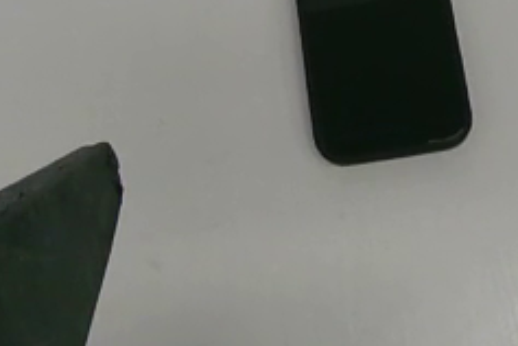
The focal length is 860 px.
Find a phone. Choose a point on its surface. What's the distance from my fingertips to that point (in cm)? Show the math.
Where the fingertips would meet: at (371, 165), depth ≈ 14.9 cm
Phone: at (383, 62), depth ≈ 41.5 cm
Forward = object depth - fingertip depth = 41.5 - 14.9 = 26.6 cm
Right of the fingertips ≈ 0.3 cm
Down from the fingertips ≈ -1.9 cm
Distance = √(forward² + right² + down²) = √(26.6² + 0.3² + (-1.9)²) = 26.7 cm
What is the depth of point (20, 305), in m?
0.11
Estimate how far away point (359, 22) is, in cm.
42.2
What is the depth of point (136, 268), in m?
0.40
